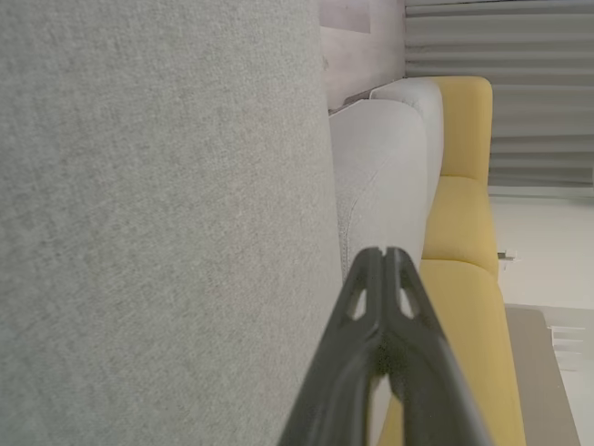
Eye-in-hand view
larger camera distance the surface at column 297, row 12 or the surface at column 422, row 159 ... the surface at column 422, row 159
